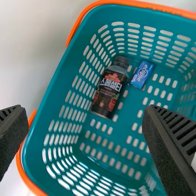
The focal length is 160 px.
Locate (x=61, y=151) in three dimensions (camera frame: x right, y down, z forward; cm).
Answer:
(-8.5, 12.5, 37.2)

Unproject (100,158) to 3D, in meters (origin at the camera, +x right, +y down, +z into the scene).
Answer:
(0.008, 0.163, 0.433)

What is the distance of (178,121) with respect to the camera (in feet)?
0.312

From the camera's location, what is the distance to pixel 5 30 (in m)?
0.336

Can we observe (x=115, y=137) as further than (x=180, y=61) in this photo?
Yes

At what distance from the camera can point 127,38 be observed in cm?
37.6

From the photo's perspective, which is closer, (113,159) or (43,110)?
(43,110)

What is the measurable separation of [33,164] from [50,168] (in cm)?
4.6

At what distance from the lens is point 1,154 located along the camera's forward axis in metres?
0.083

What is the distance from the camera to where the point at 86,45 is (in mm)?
321

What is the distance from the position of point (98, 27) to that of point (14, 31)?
18.7cm

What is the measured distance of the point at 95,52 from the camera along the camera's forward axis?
1.189ft

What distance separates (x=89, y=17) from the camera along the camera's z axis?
11.51 inches

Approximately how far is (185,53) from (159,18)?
10.9cm

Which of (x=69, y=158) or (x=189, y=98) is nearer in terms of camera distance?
(x=189, y=98)

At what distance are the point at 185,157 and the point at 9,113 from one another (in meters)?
0.104

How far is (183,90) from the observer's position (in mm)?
390
